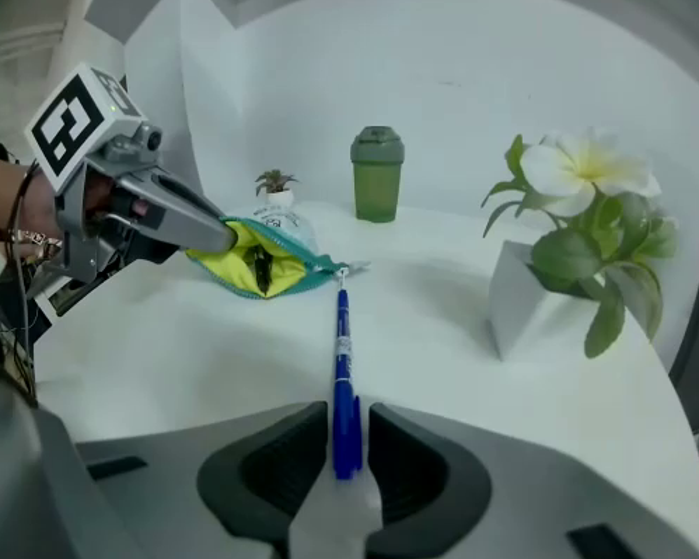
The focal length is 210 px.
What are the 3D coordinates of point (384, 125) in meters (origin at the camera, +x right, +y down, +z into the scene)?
(0.081, -0.373, 0.453)

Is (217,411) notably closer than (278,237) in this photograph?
Yes

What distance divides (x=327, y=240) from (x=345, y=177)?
33.2cm

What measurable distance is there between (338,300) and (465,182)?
0.469 metres

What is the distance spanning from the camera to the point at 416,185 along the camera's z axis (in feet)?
1.651

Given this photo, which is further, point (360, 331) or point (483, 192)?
point (483, 192)

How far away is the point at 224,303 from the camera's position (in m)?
0.194

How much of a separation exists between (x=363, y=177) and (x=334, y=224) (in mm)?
95

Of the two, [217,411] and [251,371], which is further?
[251,371]

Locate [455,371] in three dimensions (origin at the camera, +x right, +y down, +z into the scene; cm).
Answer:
(7.2, 6.2, 12.5)

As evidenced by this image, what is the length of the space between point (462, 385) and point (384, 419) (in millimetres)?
67

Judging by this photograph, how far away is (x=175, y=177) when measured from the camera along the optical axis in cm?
16.6

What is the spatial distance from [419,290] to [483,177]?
42.3cm

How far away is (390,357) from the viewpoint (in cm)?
13.8

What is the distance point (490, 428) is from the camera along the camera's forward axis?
9.0cm

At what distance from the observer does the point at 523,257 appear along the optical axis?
0.116 m

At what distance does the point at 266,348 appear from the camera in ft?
0.483

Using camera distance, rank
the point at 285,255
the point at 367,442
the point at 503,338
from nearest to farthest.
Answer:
the point at 367,442
the point at 503,338
the point at 285,255

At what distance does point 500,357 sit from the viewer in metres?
0.127

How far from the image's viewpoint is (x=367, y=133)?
296 millimetres

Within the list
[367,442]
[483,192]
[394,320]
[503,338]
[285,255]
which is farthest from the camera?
[483,192]

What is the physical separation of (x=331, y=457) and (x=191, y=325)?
0.165 m

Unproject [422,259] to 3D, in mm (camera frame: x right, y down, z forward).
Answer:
(90, -25, 254)
